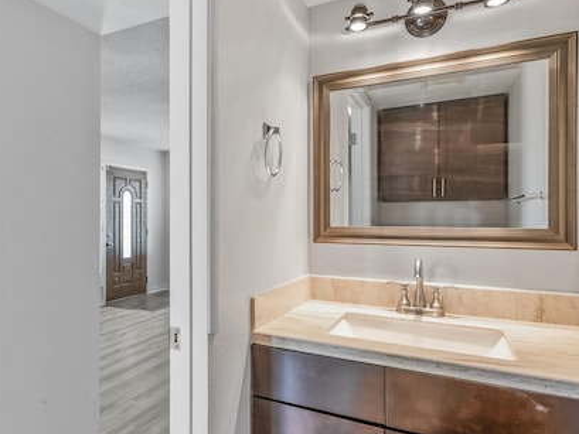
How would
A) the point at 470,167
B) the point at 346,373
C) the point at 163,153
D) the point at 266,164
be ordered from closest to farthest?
the point at 346,373 → the point at 266,164 → the point at 470,167 → the point at 163,153

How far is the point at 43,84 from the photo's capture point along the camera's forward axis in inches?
64.5

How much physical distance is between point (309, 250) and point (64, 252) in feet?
3.78

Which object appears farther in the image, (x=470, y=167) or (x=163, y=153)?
(x=163, y=153)

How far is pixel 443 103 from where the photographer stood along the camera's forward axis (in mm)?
1741

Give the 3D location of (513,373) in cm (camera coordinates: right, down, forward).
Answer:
(54, 39, 108)

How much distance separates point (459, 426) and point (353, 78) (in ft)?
4.45

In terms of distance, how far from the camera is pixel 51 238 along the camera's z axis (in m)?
1.68

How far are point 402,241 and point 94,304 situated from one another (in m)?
1.51

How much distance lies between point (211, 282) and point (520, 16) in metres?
1.51

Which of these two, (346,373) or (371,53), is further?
(371,53)

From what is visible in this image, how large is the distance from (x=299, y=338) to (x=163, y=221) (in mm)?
6101

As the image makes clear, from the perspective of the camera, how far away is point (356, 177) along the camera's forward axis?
1.84 m

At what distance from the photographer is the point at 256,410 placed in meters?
1.29

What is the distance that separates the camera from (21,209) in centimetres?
155

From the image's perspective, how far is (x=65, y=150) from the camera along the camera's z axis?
1749 mm

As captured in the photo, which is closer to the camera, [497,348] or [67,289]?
[497,348]

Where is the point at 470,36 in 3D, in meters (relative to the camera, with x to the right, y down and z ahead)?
(0.68, -0.70, 1.68)

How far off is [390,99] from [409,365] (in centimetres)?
112

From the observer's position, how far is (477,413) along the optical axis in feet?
3.63

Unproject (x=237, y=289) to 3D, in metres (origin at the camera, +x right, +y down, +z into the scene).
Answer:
(-0.17, 0.22, 1.22)

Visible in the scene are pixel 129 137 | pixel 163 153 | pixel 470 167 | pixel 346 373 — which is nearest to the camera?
pixel 346 373

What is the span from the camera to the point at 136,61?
271 centimetres
